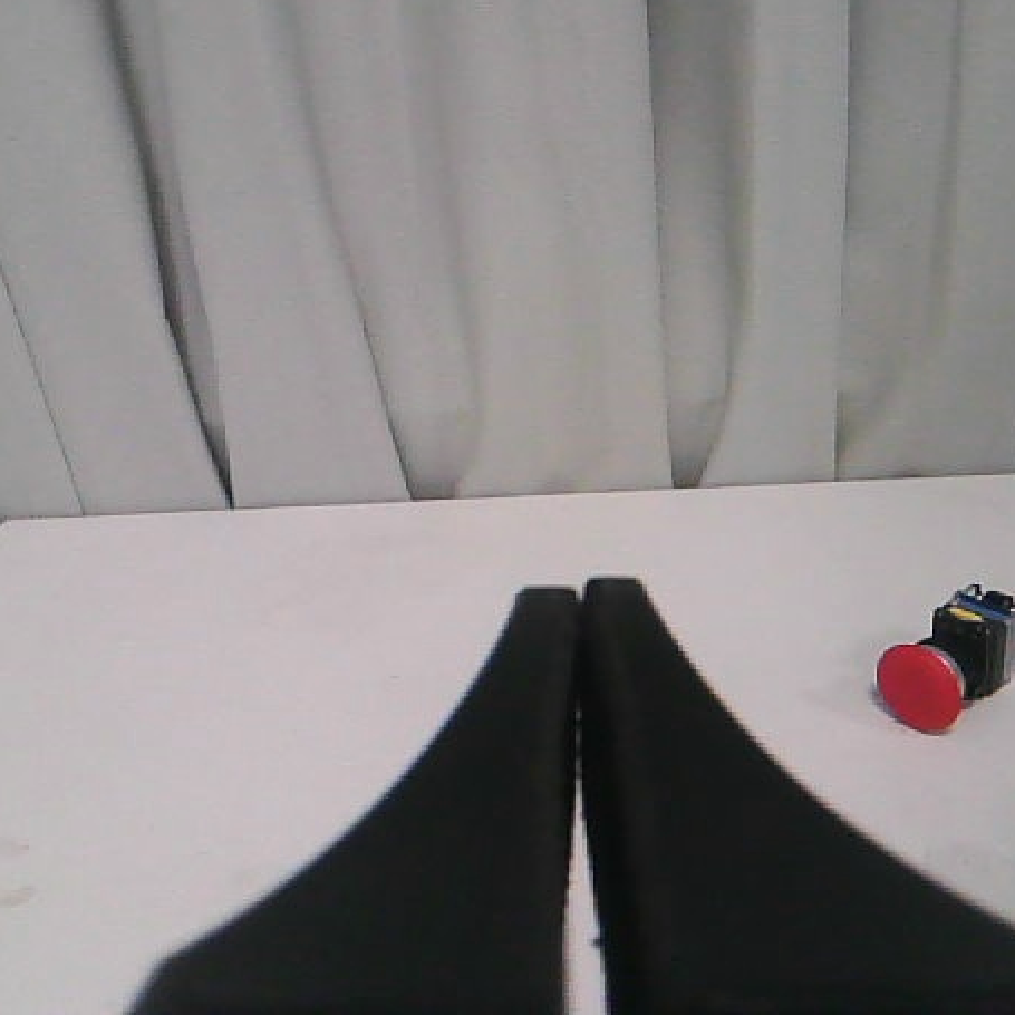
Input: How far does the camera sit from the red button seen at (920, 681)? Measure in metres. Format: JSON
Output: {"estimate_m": 0.48}
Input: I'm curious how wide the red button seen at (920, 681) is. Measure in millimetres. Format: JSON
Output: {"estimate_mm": 38}
